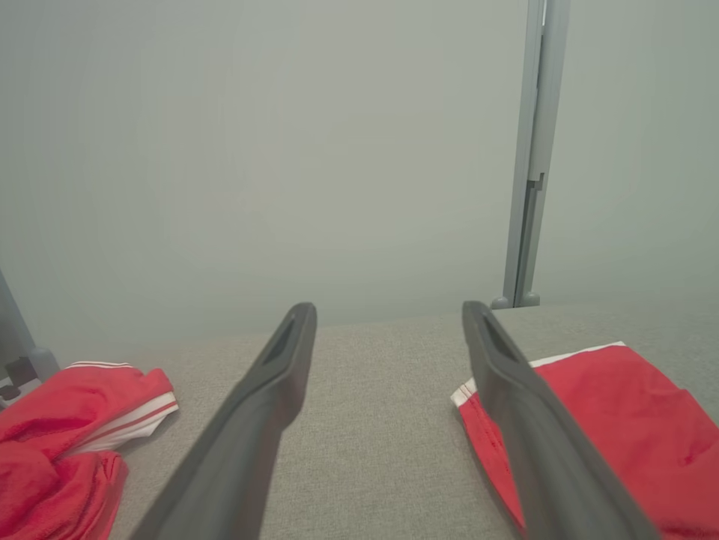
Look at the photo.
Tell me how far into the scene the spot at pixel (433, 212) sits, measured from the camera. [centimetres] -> Its depth is about 71.0 centimetres.
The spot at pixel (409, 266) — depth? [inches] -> 29.4 inches.
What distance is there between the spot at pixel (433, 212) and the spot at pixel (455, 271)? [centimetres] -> My estimate is 13.6 centimetres.
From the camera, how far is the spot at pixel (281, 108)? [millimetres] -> About 635 millimetres from the camera.
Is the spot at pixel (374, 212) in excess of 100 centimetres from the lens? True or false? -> false
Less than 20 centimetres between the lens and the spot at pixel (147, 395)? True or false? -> false
